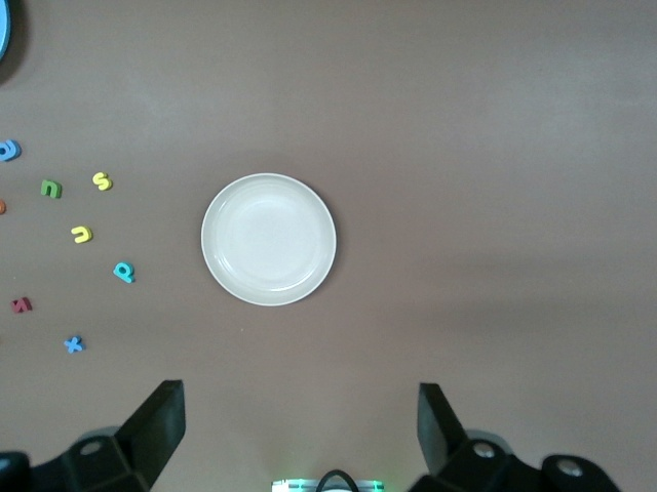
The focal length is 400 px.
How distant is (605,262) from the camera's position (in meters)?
0.61

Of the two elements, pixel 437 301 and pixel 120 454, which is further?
pixel 437 301

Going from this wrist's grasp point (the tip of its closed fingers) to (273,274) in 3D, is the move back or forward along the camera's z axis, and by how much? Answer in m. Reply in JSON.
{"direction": "forward", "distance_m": 0.452}

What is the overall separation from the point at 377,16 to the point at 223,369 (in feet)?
1.92

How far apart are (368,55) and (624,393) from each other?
2.222 ft

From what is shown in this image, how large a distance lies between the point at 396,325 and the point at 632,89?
18.90 inches

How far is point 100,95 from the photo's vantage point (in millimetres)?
570

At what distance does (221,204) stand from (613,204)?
22.99 inches

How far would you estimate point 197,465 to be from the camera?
2.287 feet

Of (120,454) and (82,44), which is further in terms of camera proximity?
(82,44)

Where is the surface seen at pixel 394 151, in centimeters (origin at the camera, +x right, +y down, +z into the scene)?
(9.3, -14.1, 57.9)

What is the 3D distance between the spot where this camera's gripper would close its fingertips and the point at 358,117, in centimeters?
47.8

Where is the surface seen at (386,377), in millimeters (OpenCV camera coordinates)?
(91, 215, 654)

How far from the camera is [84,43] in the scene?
556 mm

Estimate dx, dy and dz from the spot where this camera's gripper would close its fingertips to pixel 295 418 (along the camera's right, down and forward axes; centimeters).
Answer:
(-5.0, 23.2, 51.0)

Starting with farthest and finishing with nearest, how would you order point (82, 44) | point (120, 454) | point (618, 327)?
point (618, 327) > point (82, 44) > point (120, 454)

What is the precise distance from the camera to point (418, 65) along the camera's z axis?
1.818 ft

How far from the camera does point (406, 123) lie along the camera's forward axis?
571mm

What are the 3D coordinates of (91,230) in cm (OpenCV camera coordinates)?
(-37.1, -2.7, 61.2)

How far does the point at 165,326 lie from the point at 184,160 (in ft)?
0.88

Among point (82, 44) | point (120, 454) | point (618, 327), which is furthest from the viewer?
point (618, 327)

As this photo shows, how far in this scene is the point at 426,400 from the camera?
13.4 cm

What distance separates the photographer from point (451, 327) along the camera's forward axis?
0.63 meters

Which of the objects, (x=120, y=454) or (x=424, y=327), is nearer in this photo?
(x=120, y=454)

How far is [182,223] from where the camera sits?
60.7 cm

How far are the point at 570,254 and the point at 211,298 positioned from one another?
0.56 m

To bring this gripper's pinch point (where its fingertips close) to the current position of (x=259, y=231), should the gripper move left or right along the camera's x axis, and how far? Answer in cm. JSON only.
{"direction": "left", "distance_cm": 9.8}
